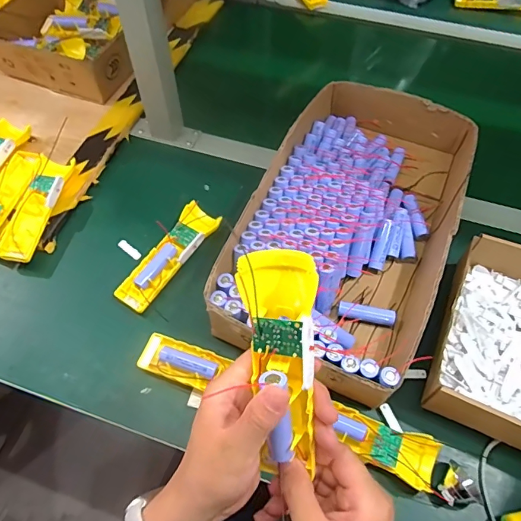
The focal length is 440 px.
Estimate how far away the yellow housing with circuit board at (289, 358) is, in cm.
29.3
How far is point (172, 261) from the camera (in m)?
0.54
